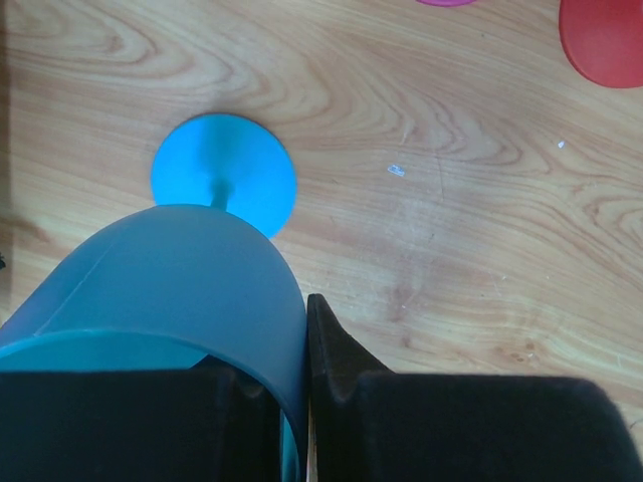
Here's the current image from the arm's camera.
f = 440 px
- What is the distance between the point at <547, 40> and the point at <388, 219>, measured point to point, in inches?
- around 4.3 inches
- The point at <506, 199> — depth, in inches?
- around 9.2 inches
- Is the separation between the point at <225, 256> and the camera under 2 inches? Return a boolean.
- false
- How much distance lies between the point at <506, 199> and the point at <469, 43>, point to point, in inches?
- around 3.2 inches
